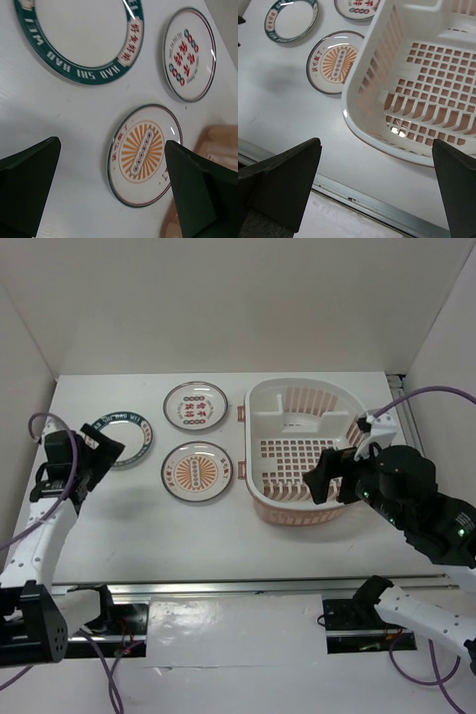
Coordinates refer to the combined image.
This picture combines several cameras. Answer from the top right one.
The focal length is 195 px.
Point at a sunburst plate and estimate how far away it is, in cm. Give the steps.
Position in the image: (333, 60)
Edge pixels: (318, 90), (343, 30)
Size in pixels = √((343 - 318)² + (90 - 30)²) = 65 px
True size ≈ 19.2 cm
Depth = focal length × true size / size in pixels = 195 × 19.2 / 65 = 57.6 cm
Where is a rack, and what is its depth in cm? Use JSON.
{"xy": [453, 79], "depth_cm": 46.0}
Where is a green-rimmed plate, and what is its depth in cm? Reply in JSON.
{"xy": [291, 18], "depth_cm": 65.0}
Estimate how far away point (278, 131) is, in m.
0.548
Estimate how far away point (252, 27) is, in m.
0.682
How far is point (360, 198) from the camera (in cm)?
45.3
